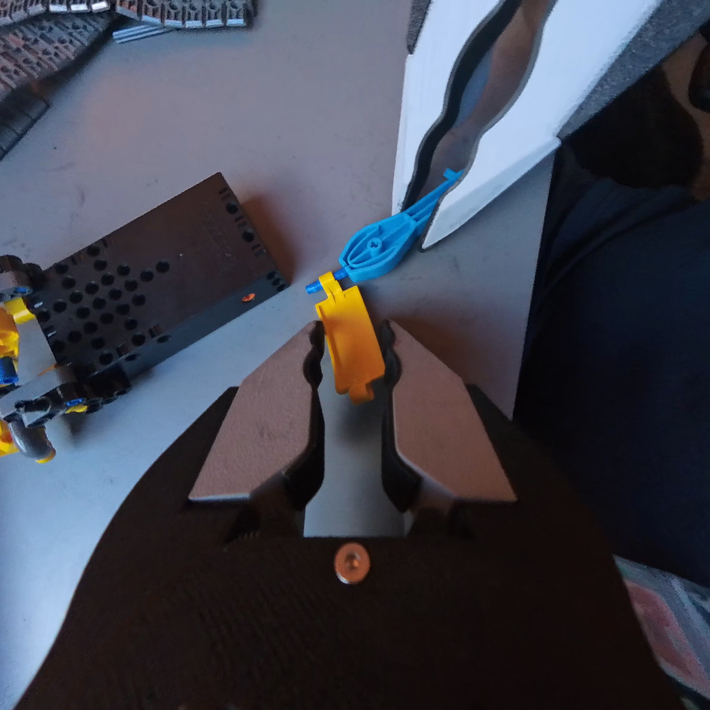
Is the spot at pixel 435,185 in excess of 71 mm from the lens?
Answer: yes
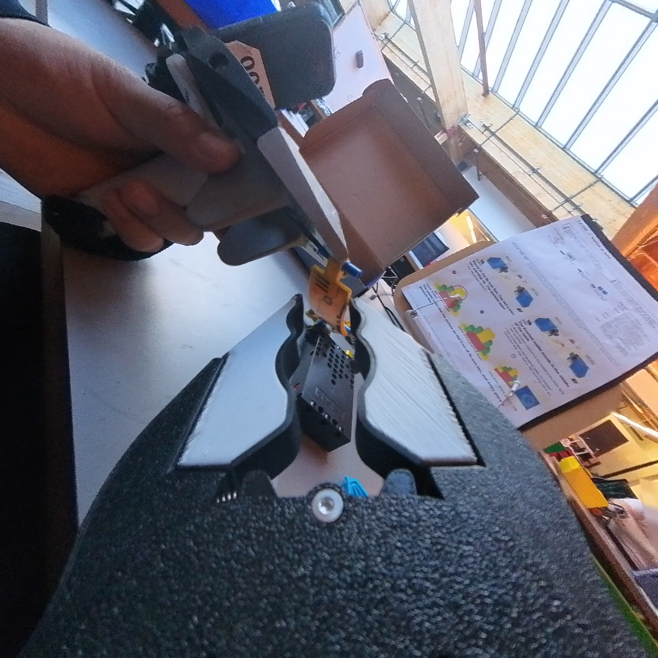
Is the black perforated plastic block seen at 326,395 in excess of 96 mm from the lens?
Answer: yes
